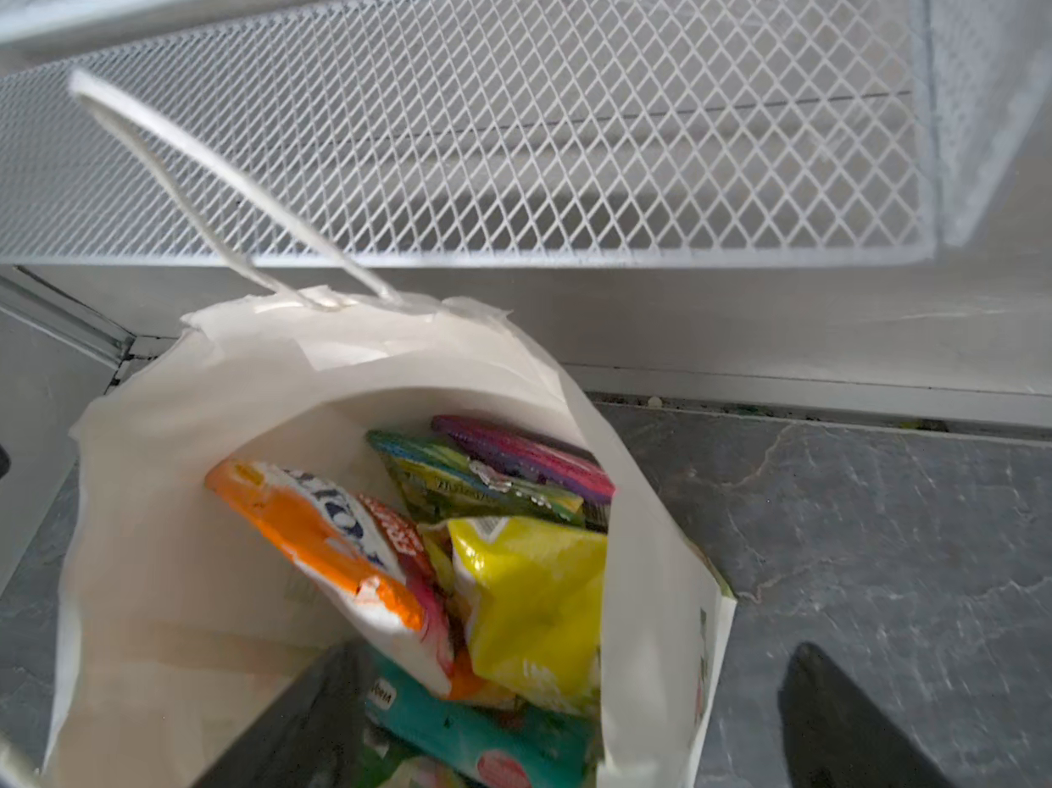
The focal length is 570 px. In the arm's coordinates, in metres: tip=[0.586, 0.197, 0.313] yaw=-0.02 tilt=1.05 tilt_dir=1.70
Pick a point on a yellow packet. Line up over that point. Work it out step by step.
Yellow packet: at (533, 599)
Spot straight below the gripper: (705, 712)
Gap right in the picture ≈ -0.053 m
Gap up in the picture ≈ 0.033 m
Picture right, in the arm's axes = (cos(yaw), sin(yaw)) = (cos(-0.02), sin(-0.02)) = (1.000, -0.020)
Picture up, in the arm's axes = (-sin(yaw), cos(yaw)) = (0.020, 1.000)
Move = gap right * picture right + gap up * picture up = -0.053 * (1.000, -0.020) + 0.033 * (0.020, 1.000) = (-0.052, 0.034) m
Target = tip + move = (0.586, 0.197) + (-0.052, 0.034) = (0.534, 0.231) m
Distance to move = sqrt((-0.052)^2 + 0.034^2) = 0.062 m
Lined up already (within 0.02 m)? 0.062 >= 0.02, so no
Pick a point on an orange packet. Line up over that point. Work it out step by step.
Orange packet: at (323, 535)
Spot straight below the gripper: (705, 712)
Gap right in the picture ≈ -0.119 m
Gap up in the picture ≈ 0.048 m
Picture right, in the arm's axes = (cos(yaw), sin(yaw)) = (cos(-0.02), sin(-0.02)) = (1.000, -0.020)
Picture up, in the arm's axes = (-sin(yaw), cos(yaw)) = (0.020, 1.000)
Move = gap right * picture right + gap up * picture up = -0.119 * (1.000, -0.020) + 0.048 * (0.020, 1.000) = (-0.118, 0.050) m
Target = tip + move = (0.586, 0.197) + (-0.118, 0.050) = (0.468, 0.247) m
Distance to move = sqrt((-0.118)^2 + 0.050^2) = 0.128 m
Lined up already (within 0.02 m)? 0.128 >= 0.02, so no
